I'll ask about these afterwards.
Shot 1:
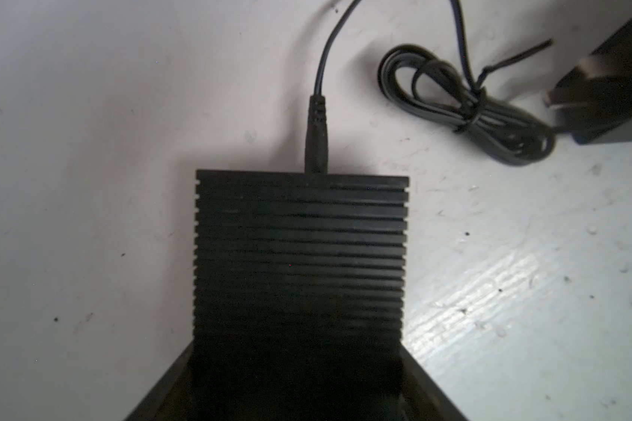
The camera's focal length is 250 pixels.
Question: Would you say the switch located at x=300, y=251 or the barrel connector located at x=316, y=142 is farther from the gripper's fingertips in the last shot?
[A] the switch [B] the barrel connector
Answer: B

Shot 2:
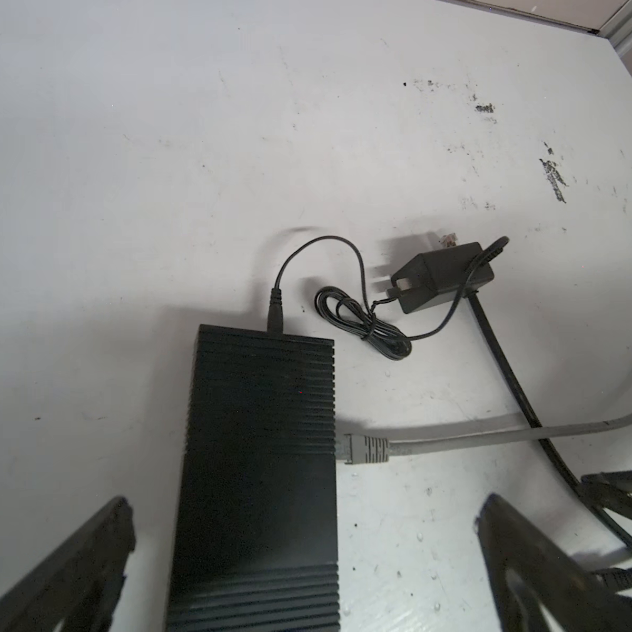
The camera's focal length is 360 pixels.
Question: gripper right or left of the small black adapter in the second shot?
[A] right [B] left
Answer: B

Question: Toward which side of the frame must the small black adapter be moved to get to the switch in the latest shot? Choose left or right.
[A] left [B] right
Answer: A

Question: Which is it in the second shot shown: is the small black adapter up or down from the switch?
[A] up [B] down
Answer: A

